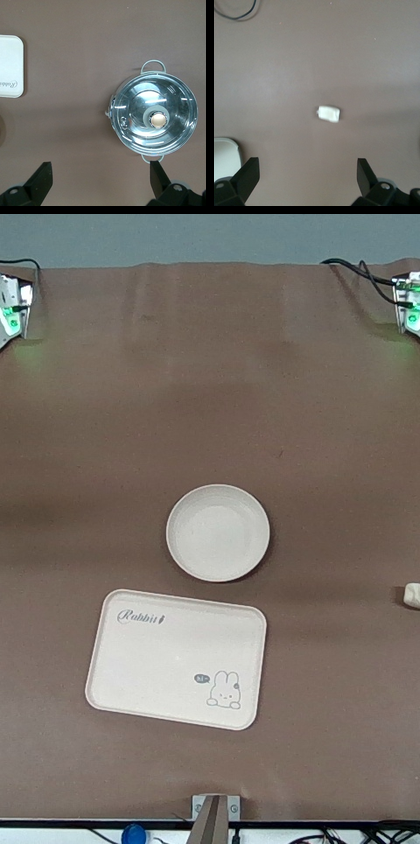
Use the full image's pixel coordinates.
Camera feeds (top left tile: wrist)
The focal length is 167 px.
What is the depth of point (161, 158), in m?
0.533
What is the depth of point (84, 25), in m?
0.571
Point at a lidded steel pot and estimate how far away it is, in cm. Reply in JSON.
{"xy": [154, 118], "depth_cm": 42.3}
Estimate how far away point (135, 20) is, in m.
0.561
